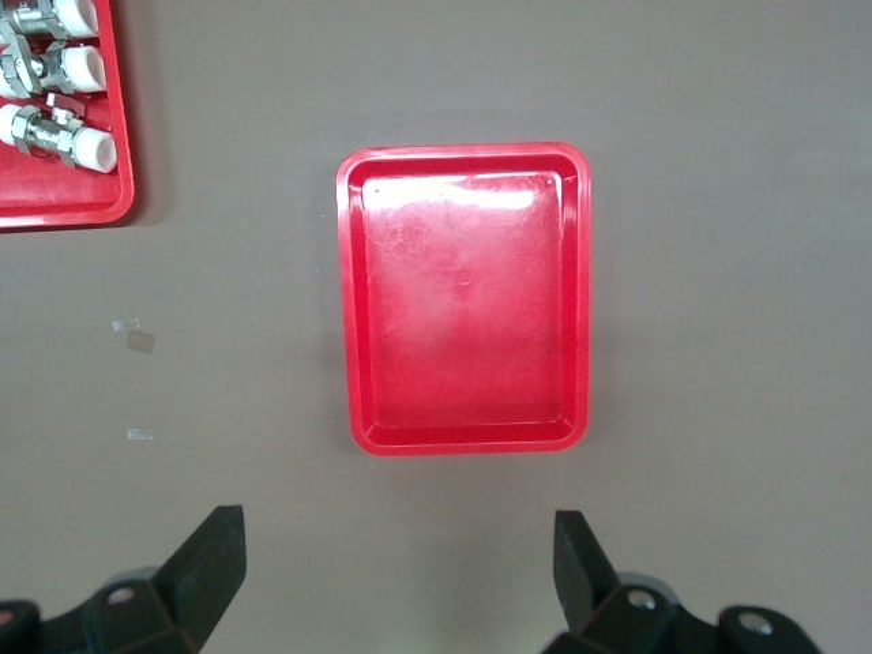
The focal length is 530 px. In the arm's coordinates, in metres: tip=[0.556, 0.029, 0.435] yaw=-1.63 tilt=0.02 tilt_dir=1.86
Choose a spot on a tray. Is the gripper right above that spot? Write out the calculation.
Tray: pixel (465, 239)
Spot straight below the gripper: (433, 334)
Offset right in the picture ≈ 0.036 m
Offset up in the picture ≈ 0.105 m
Picture right, in the arm's axes = (cos(yaw), sin(yaw)) = (cos(-1.63), sin(-1.63)) = (-0.059, -0.998)
Picture up, in the arm's axes = (-sin(yaw), cos(yaw)) = (0.998, -0.059)
Move = offset right × picture right + offset up × picture up = 0.036 × (-0.059, -0.998) + 0.105 × (0.998, -0.059) = (0.103, -0.042) m
New position = tip + move = (0.556, 0.029) + (0.103, -0.042) = (0.659, -0.013) m
Length of the move = √(0.103² + (-0.042)²) = 0.111 m
Lined up (within 0.02 m)? 0.111 ≥ 0.02, so no
